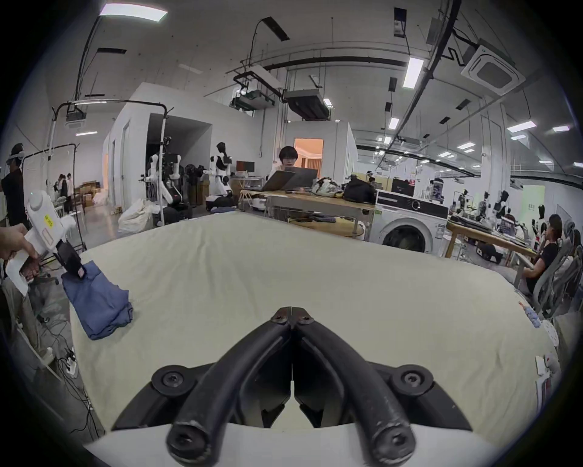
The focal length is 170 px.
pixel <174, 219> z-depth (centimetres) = 230.2
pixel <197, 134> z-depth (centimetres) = 411.2
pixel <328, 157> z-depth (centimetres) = 568.2
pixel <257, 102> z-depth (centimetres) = 453.8
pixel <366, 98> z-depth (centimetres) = 568.4
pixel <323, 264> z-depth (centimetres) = 60.5
